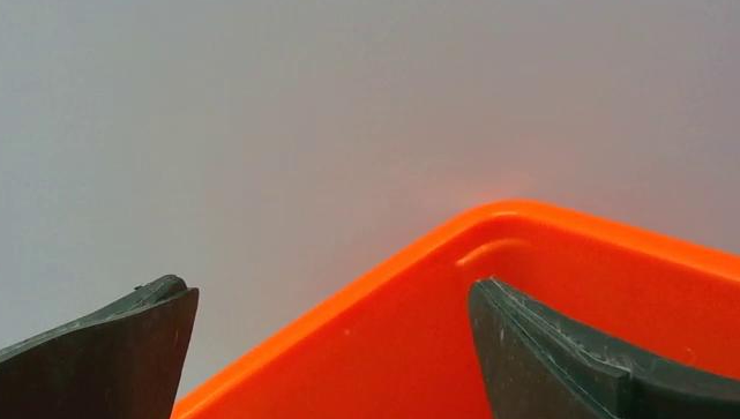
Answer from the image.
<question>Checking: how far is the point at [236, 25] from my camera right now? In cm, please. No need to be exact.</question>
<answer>Approximately 33 cm.</answer>
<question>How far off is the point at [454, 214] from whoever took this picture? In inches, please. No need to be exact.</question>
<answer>Approximately 14 in.</answer>
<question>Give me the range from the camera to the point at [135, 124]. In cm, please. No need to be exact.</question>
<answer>Approximately 36 cm.</answer>
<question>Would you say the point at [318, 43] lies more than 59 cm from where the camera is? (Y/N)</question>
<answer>N.</answer>
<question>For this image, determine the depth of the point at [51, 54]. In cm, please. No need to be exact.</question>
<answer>Approximately 34 cm.</answer>
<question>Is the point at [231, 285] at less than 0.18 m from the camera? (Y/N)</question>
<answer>N.</answer>
